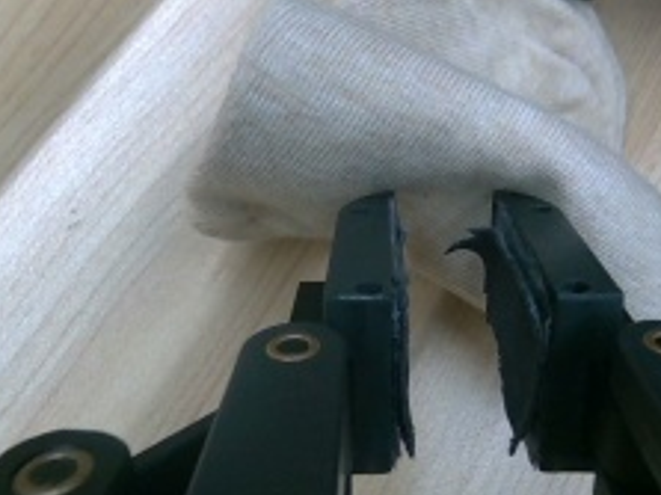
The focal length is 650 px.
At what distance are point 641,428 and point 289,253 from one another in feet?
0.289

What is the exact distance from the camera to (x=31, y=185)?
137 millimetres

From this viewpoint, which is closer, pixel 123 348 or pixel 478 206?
pixel 478 206

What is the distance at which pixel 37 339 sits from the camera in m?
0.129

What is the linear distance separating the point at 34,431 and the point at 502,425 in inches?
3.57

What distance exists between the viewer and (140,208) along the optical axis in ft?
0.450

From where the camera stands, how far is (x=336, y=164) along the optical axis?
0.300ft

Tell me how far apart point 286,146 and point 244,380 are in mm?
37

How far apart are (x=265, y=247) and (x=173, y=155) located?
0.028 metres

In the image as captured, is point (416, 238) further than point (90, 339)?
No

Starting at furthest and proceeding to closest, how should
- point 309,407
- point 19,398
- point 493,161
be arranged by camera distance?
point 19,398 > point 493,161 > point 309,407

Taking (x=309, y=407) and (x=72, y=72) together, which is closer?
(x=309, y=407)

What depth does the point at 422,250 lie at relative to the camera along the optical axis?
9.9cm

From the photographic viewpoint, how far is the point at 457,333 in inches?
5.29

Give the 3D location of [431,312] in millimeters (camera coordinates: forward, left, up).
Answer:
(135, -22, -14)

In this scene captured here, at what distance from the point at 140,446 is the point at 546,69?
101 mm

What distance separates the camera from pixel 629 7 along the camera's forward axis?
158mm

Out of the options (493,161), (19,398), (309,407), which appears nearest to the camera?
(309,407)

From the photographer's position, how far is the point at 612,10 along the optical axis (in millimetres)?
157

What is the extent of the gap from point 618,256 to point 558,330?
25 millimetres

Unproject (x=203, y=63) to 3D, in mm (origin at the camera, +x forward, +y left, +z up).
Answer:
(146, 28, 40)

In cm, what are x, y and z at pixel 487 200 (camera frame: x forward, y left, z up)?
(9.1, -2.3, 0.7)

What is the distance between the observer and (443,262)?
99mm
